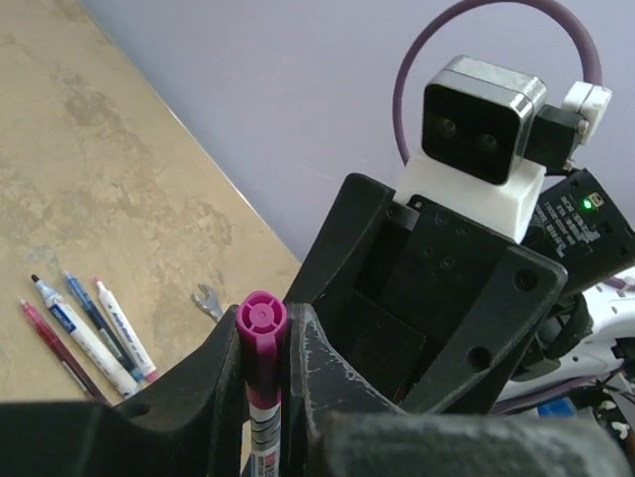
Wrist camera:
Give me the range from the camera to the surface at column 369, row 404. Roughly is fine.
Approximately 0.08 meters.
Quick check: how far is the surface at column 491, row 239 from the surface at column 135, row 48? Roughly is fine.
Approximately 0.73 meters.
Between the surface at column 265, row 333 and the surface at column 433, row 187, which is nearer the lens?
The surface at column 265, row 333.
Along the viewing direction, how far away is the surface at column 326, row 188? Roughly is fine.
Approximately 0.76 meters.
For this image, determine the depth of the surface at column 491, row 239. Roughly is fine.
Approximately 0.19 meters.
